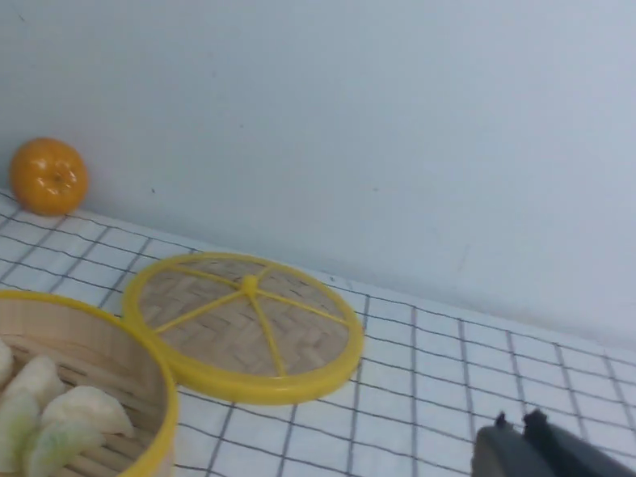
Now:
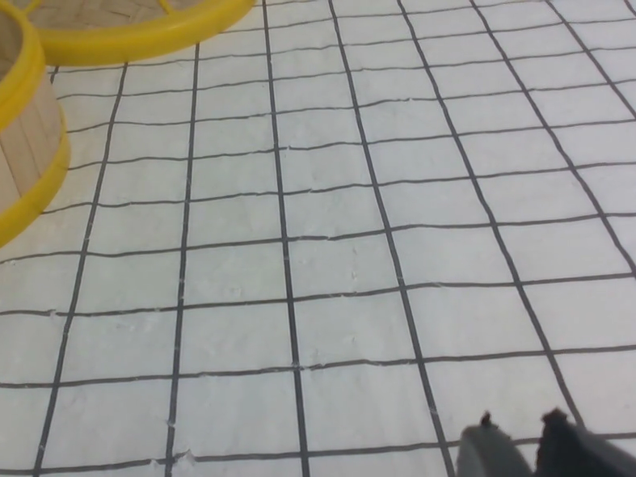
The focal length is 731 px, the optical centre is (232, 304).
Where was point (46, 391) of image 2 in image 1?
out of view
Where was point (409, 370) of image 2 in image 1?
out of view
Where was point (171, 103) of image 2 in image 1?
[262, 465]
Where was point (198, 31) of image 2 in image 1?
[299, 395]
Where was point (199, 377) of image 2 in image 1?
out of view
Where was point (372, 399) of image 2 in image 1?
out of view
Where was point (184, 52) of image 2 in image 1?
[283, 410]
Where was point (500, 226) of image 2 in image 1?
out of view
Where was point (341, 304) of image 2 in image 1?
out of view
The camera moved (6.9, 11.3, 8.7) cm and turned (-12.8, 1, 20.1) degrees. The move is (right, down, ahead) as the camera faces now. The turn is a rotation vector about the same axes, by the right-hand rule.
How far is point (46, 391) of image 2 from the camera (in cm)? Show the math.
Same point in image 1: out of view, so can't triangulate
Estimated depth ≈ 29.7 cm
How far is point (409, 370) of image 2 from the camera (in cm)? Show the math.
Same point in image 1: out of view, so can't triangulate
Estimated depth ≈ 28.5 cm
